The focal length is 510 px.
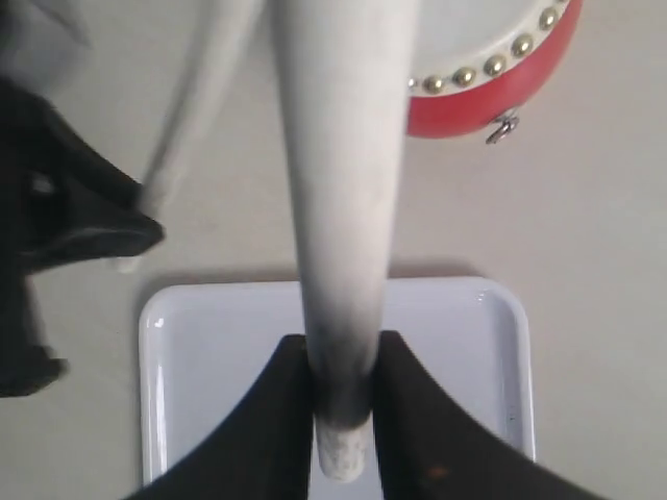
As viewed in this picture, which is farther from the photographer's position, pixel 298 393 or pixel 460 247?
pixel 460 247

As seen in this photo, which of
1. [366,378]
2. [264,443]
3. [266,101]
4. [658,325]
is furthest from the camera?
[266,101]

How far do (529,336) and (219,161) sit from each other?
9.24 inches

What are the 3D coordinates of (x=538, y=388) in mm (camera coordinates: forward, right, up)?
(313, 125, -95)

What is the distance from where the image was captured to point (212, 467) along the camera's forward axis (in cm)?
6.9

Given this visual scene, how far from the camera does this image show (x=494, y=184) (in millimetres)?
317

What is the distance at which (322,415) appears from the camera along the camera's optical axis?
110mm

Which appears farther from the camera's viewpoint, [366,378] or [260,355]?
[260,355]

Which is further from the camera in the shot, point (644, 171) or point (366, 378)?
point (644, 171)

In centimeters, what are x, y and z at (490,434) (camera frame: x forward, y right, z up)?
(7.6, 2.3, -3.0)

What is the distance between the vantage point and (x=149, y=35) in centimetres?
37.6

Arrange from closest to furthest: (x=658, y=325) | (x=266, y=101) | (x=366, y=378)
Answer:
(x=366, y=378), (x=658, y=325), (x=266, y=101)

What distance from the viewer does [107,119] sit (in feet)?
1.265

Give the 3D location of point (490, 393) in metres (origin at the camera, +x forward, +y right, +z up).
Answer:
(0.318, 0.098, -0.100)

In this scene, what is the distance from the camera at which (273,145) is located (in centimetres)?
35.4

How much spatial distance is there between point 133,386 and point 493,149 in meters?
0.302

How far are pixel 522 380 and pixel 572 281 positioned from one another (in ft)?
0.218

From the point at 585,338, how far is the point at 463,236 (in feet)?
0.299

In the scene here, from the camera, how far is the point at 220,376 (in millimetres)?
363

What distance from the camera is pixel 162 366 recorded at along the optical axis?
1.221 ft

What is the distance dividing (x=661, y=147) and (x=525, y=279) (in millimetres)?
106

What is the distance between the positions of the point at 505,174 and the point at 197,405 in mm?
262

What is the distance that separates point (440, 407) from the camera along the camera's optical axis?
8.4 cm
